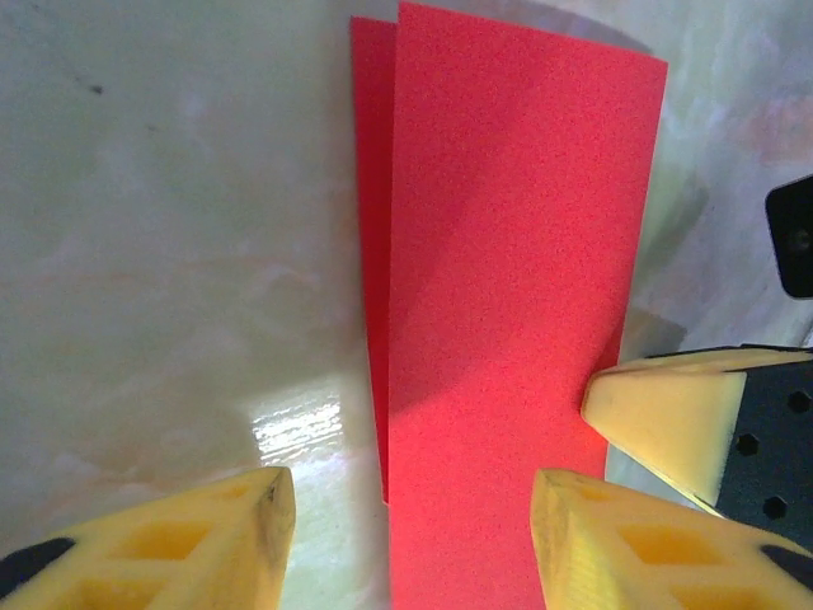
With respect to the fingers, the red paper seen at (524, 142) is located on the right.
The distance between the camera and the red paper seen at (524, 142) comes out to 12 centimeters.
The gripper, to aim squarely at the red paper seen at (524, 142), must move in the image up.
